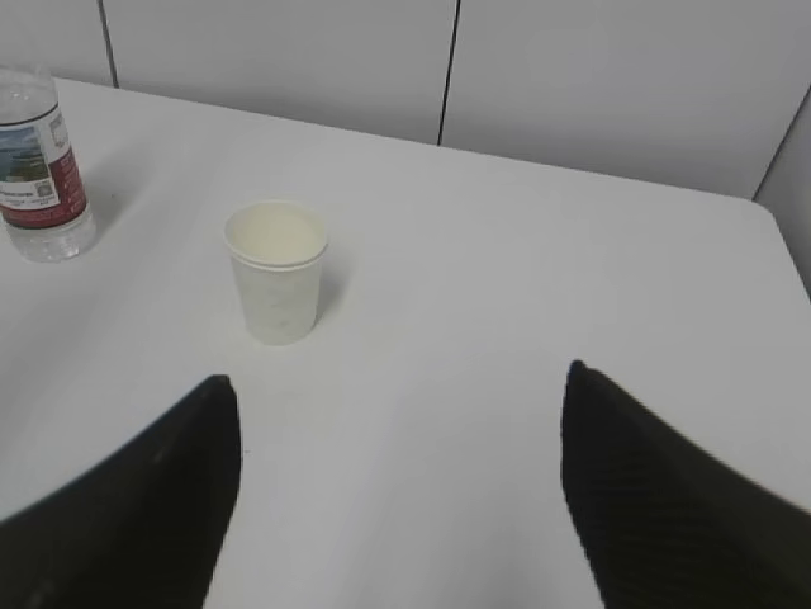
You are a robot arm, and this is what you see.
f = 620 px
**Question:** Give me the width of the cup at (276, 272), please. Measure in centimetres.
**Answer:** 6.2 cm

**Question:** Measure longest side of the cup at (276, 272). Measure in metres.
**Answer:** 0.106 m

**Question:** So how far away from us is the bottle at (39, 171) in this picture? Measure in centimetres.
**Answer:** 46.4 cm

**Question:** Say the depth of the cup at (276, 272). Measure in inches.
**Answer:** 16.3 in

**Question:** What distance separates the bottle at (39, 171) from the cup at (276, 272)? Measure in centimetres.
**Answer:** 20.6 cm

